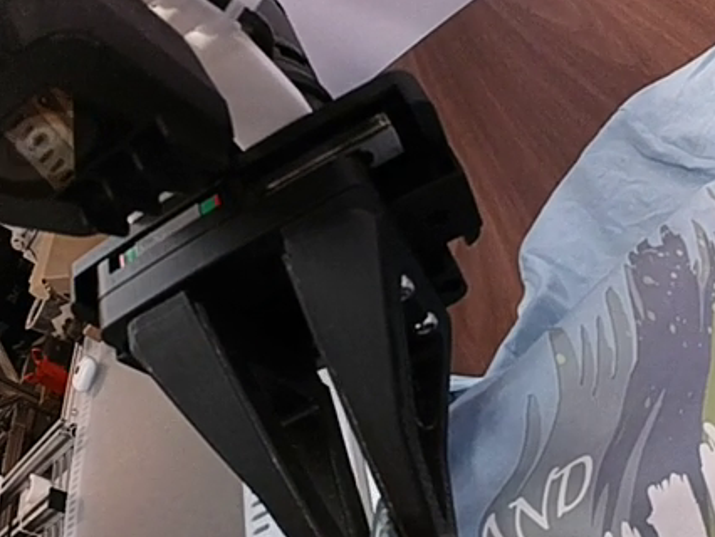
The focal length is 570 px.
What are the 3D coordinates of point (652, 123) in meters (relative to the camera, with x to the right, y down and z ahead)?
(0.167, -0.086, 0.289)

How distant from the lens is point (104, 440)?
62.9cm

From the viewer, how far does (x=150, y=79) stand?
0.225 feet

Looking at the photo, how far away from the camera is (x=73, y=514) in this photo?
60.7 centimetres

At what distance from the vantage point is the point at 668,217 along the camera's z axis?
0.846ft

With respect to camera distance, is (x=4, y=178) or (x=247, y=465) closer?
(x=4, y=178)

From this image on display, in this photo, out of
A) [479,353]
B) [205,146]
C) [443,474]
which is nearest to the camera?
[205,146]

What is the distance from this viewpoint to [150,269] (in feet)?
0.402

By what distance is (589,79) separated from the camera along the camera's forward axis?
37.9 cm

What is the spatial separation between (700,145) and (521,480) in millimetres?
201

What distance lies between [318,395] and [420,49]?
51.0cm

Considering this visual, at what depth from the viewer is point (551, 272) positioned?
288 mm

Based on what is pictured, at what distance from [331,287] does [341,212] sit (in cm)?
1.5

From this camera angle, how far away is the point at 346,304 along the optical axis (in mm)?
107

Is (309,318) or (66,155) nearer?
(66,155)

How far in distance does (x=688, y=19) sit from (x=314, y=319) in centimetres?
39.0

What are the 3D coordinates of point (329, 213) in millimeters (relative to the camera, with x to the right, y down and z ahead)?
(-5, -11, 111)

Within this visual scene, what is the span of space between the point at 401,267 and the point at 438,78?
444 mm

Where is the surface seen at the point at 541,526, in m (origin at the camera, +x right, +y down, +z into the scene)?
(0.085, 0.119, 0.236)

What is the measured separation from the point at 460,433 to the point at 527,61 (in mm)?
315

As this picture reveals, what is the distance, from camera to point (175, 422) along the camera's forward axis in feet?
1.729

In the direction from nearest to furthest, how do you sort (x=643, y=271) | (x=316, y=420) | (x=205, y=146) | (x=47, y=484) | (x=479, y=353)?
(x=205, y=146)
(x=316, y=420)
(x=643, y=271)
(x=479, y=353)
(x=47, y=484)

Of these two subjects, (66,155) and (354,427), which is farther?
(354,427)
